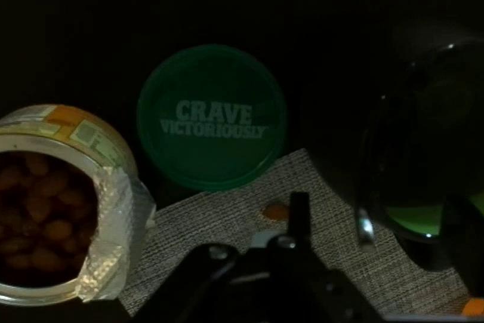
Width-wise, the green lid comes in at 85 mm.
The vector from the loose almond near x=276, y=211 to the green lid near x=213, y=118 has a length of 74 mm.
